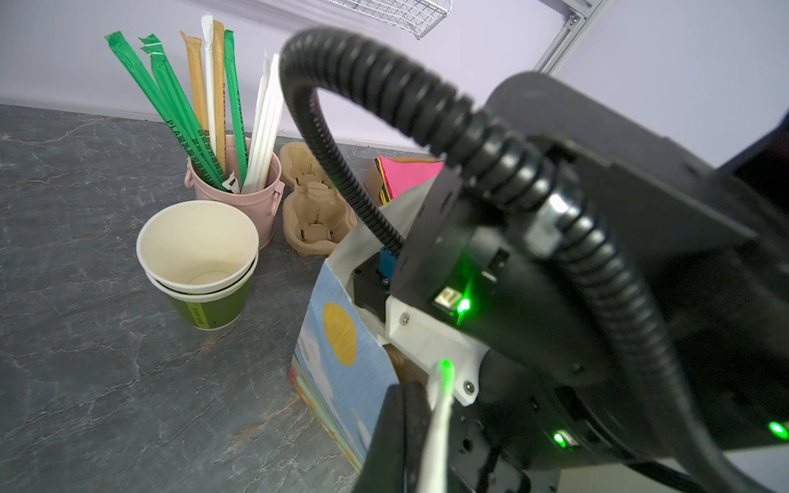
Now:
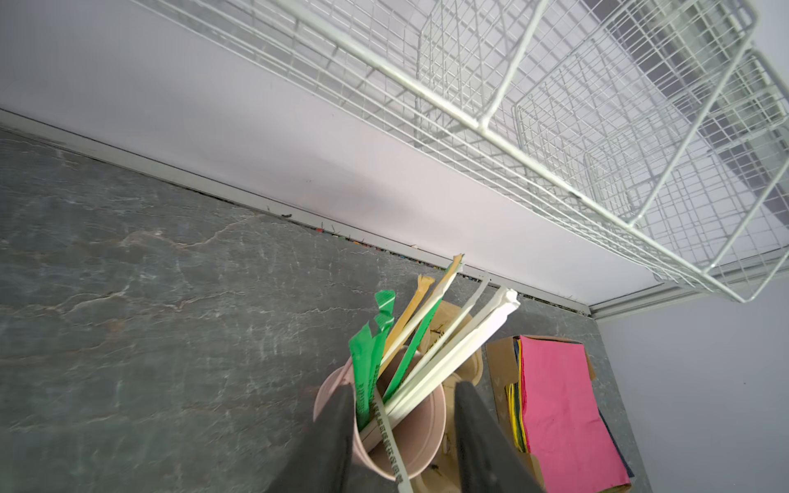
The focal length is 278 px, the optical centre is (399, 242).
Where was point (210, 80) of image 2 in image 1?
out of view
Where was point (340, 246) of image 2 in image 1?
hidden
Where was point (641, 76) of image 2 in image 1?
out of view
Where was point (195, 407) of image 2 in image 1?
[85, 236]
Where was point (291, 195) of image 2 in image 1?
[138, 101]
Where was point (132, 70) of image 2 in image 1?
out of view
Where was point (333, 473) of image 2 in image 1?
on the gripper
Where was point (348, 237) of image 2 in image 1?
hidden
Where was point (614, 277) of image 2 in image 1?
hidden
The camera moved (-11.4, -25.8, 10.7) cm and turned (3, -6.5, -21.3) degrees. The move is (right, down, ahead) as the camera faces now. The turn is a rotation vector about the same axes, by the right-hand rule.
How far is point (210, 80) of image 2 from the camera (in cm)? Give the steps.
Match in image 1: out of view, so can't triangulate
Estimated depth ≈ 26.9 cm
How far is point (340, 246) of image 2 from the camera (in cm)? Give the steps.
Match in image 1: hidden, so can't triangulate
Estimated depth ≈ 40.6 cm
